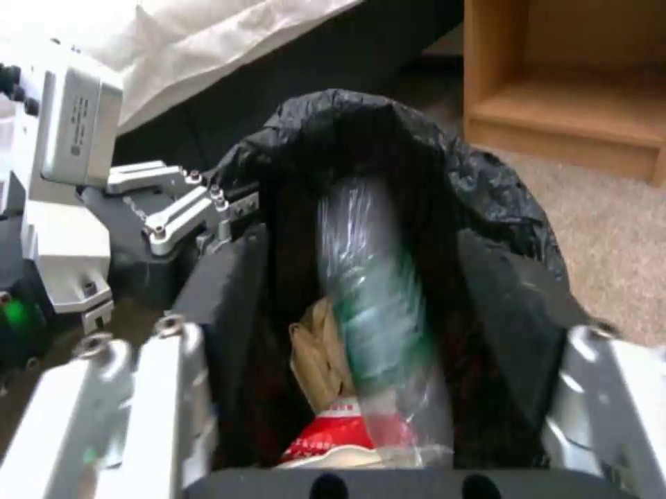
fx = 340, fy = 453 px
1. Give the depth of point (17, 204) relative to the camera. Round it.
15 centimeters, roughly.
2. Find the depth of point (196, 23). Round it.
Approximately 42 centimeters.
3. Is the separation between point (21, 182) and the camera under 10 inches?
yes
